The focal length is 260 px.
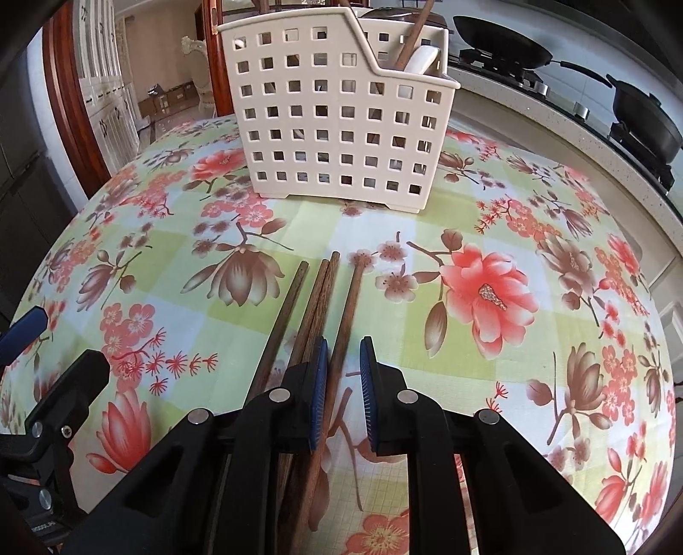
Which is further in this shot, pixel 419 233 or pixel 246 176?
pixel 246 176

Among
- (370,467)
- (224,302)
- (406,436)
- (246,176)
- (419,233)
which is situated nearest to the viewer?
(406,436)

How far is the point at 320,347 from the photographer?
113 millimetres

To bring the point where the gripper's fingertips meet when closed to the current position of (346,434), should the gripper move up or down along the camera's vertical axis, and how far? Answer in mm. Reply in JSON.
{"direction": "down", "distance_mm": 34}

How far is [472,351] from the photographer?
0.437 ft

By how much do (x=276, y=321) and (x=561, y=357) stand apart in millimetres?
186

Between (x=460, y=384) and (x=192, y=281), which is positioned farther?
(x=192, y=281)

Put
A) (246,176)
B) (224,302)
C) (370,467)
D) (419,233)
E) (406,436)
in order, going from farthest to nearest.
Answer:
(246,176) → (419,233) → (224,302) → (370,467) → (406,436)

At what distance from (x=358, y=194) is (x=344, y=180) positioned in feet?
0.050

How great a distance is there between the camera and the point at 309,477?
0.094m

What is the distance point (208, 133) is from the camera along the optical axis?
1.080ft

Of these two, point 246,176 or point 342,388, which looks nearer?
point 342,388

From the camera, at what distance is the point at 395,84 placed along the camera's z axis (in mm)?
120

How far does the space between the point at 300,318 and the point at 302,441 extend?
8.5 centimetres

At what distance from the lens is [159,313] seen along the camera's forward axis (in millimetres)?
143

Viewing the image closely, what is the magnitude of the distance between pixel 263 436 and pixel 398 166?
0.176 meters

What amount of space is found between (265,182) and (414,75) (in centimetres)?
13.8

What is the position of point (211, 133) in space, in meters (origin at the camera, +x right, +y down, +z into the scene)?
(-0.206, -0.231, 0.325)

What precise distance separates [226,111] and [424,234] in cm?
135.0

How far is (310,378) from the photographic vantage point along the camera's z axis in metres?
0.090

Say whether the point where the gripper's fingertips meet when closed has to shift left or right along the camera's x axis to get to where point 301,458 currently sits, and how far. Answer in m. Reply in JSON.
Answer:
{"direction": "left", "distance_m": 0.020}

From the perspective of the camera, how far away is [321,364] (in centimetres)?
10.3

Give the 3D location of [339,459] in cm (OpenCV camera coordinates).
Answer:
(-0.2, 8.1, 10.1)

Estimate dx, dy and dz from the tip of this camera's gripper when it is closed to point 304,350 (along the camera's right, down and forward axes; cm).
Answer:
(-2.1, -0.2, 0.1)

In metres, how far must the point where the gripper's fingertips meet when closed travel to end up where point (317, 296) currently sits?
0.039

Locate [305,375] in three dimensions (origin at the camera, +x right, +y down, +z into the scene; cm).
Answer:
(-1.4, 3.4, 9.2)

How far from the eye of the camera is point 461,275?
165mm
